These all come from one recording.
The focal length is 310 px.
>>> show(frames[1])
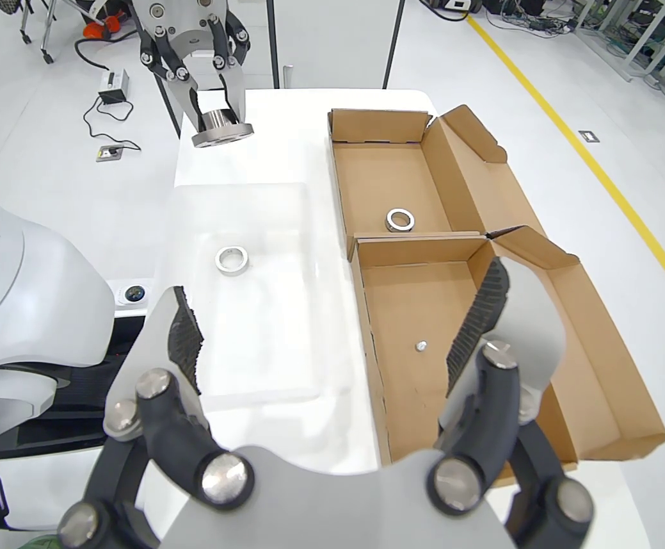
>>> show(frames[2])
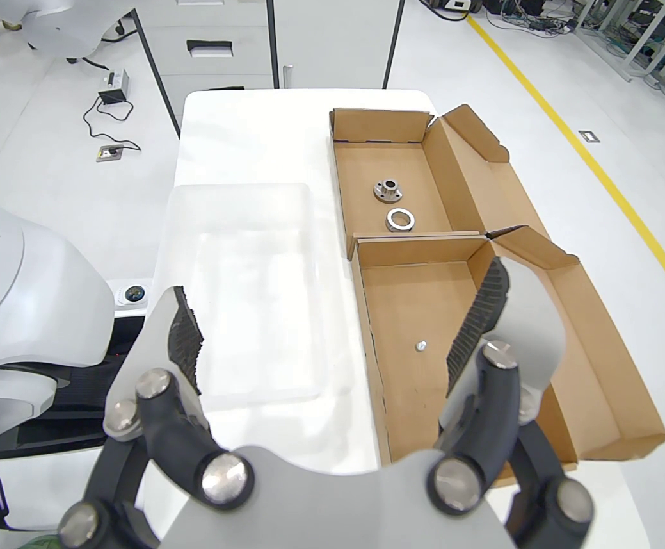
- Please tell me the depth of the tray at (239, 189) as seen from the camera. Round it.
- 46 cm
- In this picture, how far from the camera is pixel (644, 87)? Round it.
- 244 cm
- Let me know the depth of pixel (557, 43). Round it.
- 274 cm
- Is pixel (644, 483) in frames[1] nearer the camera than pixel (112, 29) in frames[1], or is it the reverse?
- pixel (644, 483) in frames[1]
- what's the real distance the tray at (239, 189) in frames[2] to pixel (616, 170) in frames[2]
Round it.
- 244 cm
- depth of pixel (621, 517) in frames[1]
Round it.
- 35 cm
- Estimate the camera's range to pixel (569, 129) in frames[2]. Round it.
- 200 cm
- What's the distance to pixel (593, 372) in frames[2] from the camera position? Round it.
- 48 cm
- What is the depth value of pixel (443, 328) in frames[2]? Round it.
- 46 cm
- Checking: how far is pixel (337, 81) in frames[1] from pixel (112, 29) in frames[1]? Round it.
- 242 cm
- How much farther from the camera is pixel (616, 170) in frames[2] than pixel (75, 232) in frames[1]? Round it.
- 44 cm
